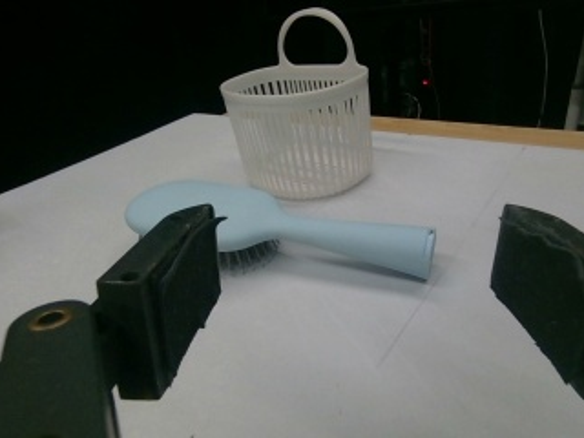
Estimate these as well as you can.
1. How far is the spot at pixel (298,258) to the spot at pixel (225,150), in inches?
10.1 inches
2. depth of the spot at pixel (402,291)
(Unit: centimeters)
22.6 centimeters
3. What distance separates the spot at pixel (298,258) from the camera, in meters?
0.274 meters
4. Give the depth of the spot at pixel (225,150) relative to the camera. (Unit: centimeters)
49.0 centimeters
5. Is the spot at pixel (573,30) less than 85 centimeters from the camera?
No
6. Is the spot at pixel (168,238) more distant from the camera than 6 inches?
No
